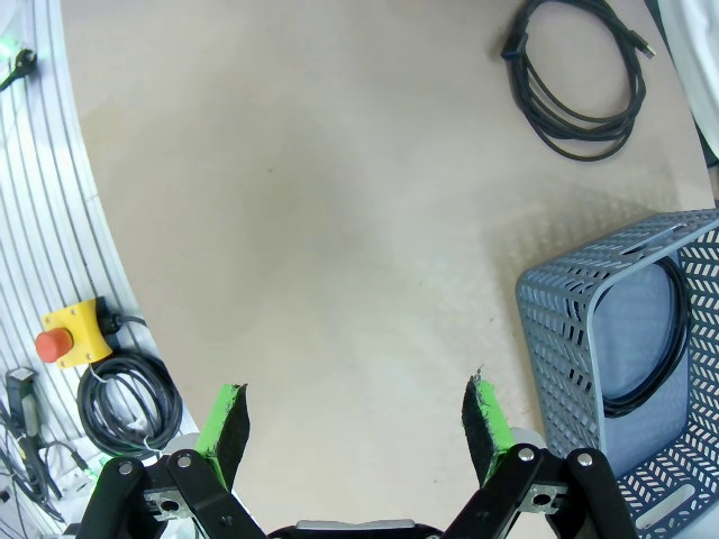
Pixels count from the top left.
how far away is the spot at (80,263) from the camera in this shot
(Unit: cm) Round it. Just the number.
44
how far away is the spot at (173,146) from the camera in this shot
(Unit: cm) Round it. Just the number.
30
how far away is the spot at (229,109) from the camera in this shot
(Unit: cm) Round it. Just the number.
30
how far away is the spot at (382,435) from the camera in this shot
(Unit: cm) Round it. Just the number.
34
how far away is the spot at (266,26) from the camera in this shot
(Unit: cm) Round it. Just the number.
29
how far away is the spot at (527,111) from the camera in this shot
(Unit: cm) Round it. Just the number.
30
